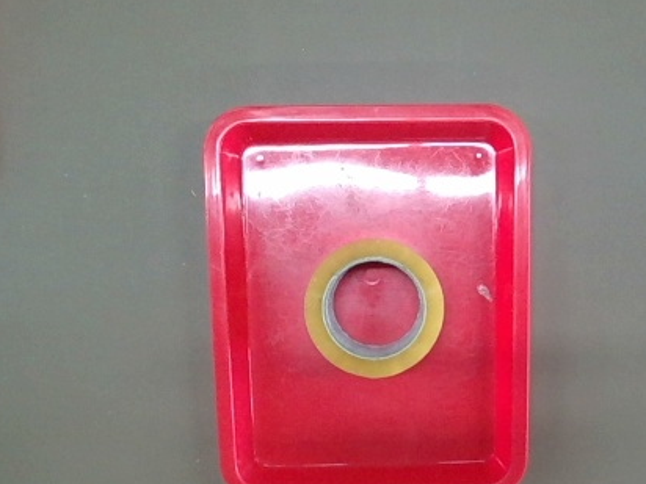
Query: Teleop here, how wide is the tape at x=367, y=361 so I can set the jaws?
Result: 110mm
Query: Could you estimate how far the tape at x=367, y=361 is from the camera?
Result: 487mm
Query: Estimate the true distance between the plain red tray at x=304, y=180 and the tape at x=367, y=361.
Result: 165mm
